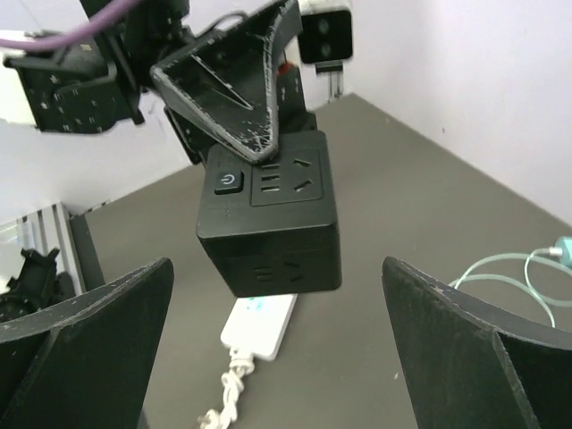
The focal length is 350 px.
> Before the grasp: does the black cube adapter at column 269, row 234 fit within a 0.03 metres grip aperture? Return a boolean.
False
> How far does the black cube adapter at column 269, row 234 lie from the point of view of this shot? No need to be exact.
Close to 14 centimetres.
